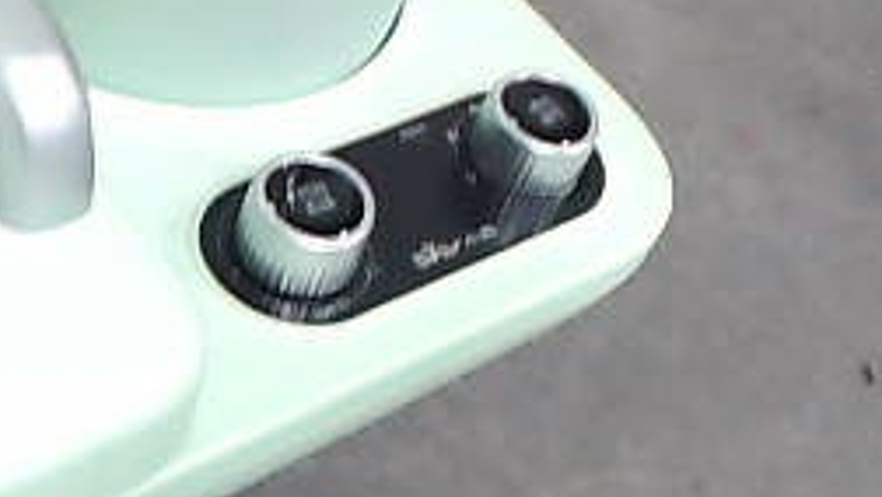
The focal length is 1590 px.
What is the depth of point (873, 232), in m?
0.56
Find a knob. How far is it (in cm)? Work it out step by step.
Position in the image: (306, 211)
Edges: (280, 295), (327, 155)
Apparent span = sqrt((327 - 280)^2 + (295 - 155)^2) = 148 px
True span ≈ 3.9 cm
Depth = focal length * true span / apparent span = 1590 * 3.9 / 148 = 41.9 cm
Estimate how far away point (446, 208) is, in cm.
43.3
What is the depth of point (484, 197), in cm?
43.9
